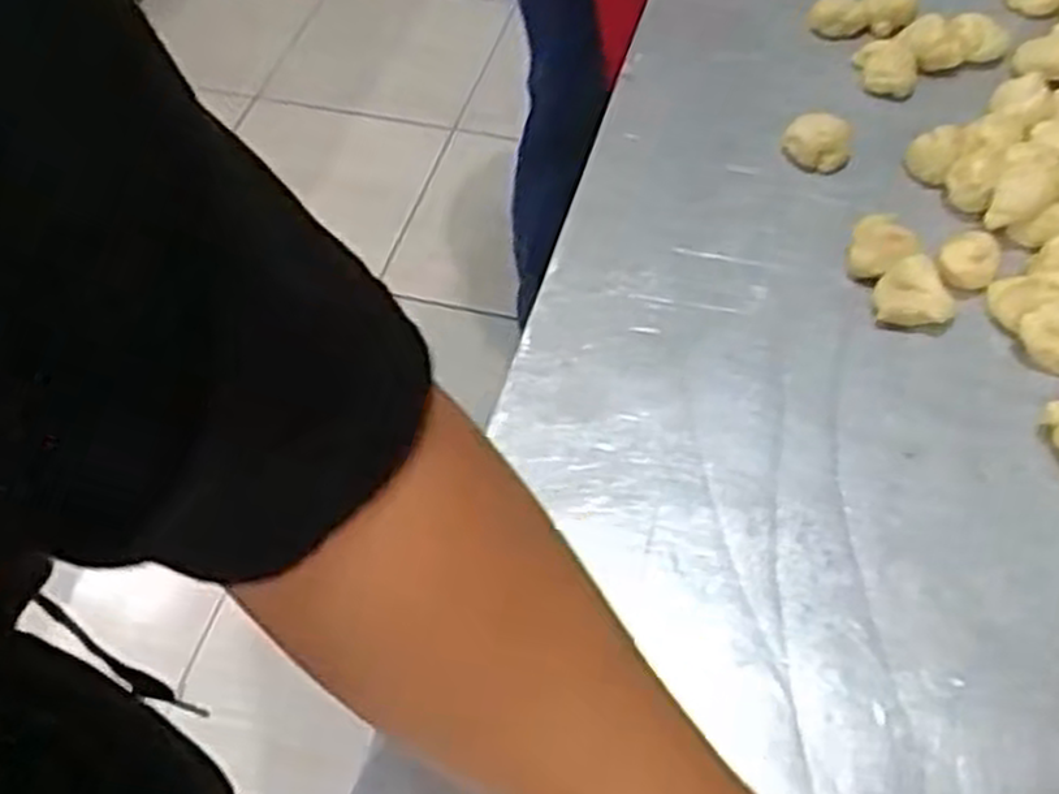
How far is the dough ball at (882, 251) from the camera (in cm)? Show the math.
Opposite edges: (846, 247), (920, 247)
Real size ≈ 3.5 cm
Apparent size = 920 - 846 = 74 px
Focal length ≈ 1010 px
Depth = focal length × real size / apparent size = 1010 × 3.5 / 74 = 47.8 cm
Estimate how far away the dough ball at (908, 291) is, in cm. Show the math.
Opposite edges: (872, 301), (955, 301)
Real size ≈ 3.9 cm
Apparent size = 955 - 872 = 83 px
Depth = focal length × real size / apparent size = 1010 × 3.9 / 83 = 47.5 cm
